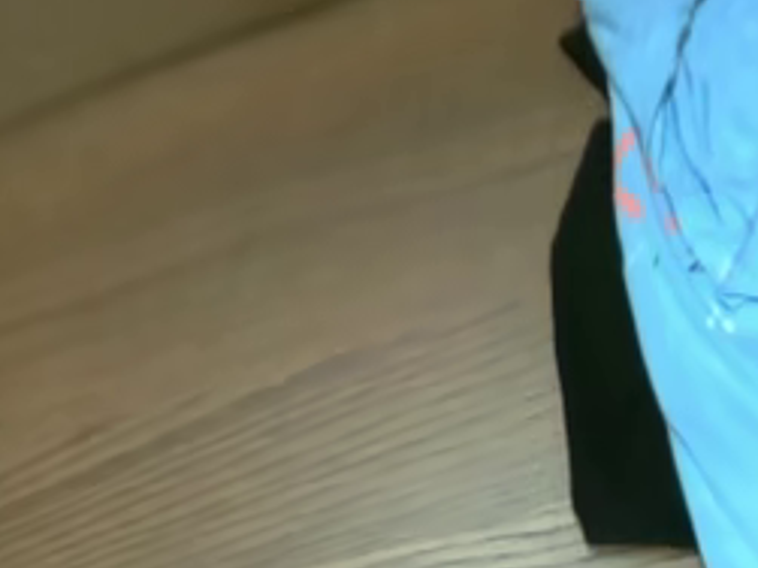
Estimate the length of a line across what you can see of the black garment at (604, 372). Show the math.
Actual size: about 20.4 cm
Endpoints: (569, 196), (638, 543)
Apparent size = sqrt((638 - 569)^2 + (543 - 196)^2) = 354 px
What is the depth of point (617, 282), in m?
0.549
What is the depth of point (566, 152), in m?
0.596
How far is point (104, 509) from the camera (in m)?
0.594
